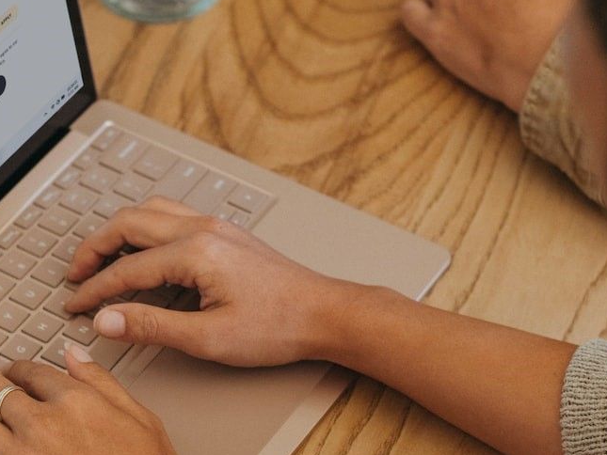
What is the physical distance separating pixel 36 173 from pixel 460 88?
0.34 m

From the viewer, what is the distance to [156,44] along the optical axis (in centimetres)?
112

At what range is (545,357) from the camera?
0.89 metres

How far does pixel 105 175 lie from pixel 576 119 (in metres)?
0.33

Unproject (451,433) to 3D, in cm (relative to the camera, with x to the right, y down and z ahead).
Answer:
(9, 13, 90)

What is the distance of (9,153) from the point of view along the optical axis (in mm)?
967

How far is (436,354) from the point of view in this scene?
0.89 metres

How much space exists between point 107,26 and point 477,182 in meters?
0.33

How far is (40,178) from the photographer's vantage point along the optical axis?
0.99 meters

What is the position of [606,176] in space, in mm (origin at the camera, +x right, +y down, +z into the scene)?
(122, -21, 569)

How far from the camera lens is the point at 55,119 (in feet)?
3.29

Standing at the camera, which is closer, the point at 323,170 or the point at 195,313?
the point at 195,313

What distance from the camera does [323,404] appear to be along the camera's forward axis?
2.94 feet

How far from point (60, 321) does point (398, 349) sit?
221 millimetres

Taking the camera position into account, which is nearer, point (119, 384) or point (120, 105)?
point (119, 384)

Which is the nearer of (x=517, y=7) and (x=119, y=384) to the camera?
(x=119, y=384)

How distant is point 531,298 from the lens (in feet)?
3.18

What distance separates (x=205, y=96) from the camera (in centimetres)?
109

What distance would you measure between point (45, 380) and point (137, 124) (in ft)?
0.86

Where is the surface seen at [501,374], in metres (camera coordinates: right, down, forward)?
(0.12, 0.09, 0.88)

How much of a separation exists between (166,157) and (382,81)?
0.66 ft
